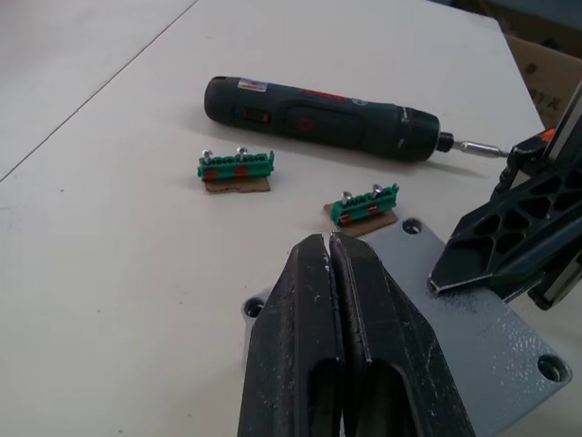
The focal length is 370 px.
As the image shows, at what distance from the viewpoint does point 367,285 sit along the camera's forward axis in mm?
69

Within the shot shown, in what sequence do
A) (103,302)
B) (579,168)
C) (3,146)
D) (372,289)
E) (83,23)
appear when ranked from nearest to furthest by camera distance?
(372,289), (579,168), (103,302), (3,146), (83,23)

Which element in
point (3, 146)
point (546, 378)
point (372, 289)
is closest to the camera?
point (372, 289)

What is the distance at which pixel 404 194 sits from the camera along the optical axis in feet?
0.870

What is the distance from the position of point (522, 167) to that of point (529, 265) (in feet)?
0.187

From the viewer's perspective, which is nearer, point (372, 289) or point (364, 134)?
point (372, 289)

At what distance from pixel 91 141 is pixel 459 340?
0.791 feet

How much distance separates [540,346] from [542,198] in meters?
0.052

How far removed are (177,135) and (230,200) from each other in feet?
0.229

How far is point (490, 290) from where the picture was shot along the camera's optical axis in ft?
0.397

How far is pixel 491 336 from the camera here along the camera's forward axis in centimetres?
11.3

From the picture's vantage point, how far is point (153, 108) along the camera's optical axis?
0.277m

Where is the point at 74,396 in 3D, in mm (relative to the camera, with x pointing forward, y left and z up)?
(148, 87, -71)

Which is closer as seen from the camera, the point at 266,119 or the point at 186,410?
the point at 186,410

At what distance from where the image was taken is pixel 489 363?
10.9cm

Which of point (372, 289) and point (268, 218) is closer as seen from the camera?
point (372, 289)

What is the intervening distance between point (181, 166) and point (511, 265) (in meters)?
0.196

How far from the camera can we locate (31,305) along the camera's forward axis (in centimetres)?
16.7

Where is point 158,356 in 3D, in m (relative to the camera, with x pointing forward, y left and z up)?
(0.164, 0.058, -0.061)

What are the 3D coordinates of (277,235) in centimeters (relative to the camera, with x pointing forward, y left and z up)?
(22.1, 0.8, -1.0)

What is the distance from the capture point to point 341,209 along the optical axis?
223 mm

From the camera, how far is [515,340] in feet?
0.367

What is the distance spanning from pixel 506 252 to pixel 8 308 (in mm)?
204
